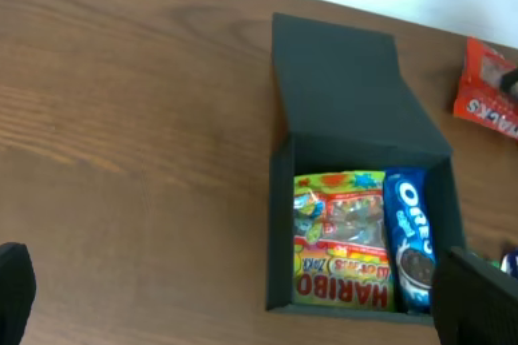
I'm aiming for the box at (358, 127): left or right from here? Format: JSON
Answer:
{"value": "right"}
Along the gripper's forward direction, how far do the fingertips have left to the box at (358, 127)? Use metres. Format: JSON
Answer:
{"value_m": 0.38}
